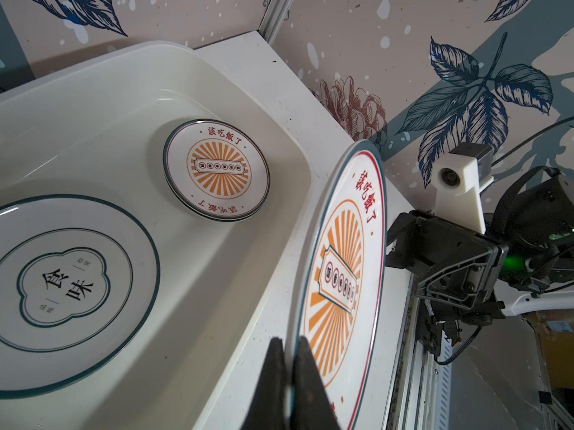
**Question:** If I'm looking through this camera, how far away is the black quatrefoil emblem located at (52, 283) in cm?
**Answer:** approximately 25.2 cm

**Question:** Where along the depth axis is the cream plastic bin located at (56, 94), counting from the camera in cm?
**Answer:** approximately 26.9 cm

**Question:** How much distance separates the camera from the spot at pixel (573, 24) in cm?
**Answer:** approximately 42.0 cm

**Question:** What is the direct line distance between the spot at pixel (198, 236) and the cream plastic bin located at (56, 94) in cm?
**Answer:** approximately 22.4 cm

